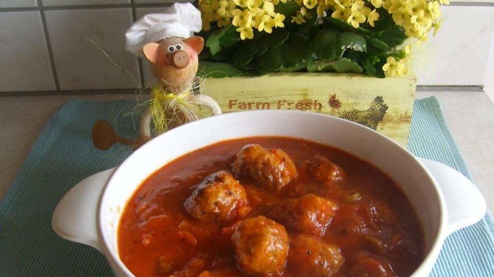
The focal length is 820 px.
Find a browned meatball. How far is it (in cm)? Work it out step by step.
Position in the image: (264, 167)
Edges: (235, 160), (296, 174)
Size in pixels = sqrt((296 - 235)**2 + (174 - 160)**2) = 63 px
True size ~ 4.6 cm
Depth = focal length * true size / size in pixels = 820 * 4.6 / 63 = 59.9 cm
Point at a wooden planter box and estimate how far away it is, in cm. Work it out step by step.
Position in the image: (324, 97)
Edges: (204, 87), (412, 105)
Size in pixels = sqrt((412 - 204)**2 + (105 - 87)**2) = 209 px
True size ~ 18.2 cm
Depth = focal length * true size / size in pixels = 820 * 18.2 / 209 = 71.4 cm
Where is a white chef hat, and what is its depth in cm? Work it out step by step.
Position in the image: (163, 27)
Edges: (125, 41), (199, 12)
Size in pixels = sqrt((199 - 125)**2 + (41 - 12)**2) = 79 px
True size ~ 6.5 cm
Depth = focal length * true size / size in pixels = 820 * 6.5 / 79 = 67.5 cm
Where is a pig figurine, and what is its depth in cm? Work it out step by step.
Position in the image: (170, 65)
Edges: (167, 10), (174, 126)
Size in pixels = sqrt((174 - 167)**2 + (126 - 10)**2) = 116 px
True size ~ 9.6 cm
Depth = focal length * true size / size in pixels = 820 * 9.6 / 116 = 67.9 cm
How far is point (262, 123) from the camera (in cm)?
65.6
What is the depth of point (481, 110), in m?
0.86
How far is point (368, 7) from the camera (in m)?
0.72
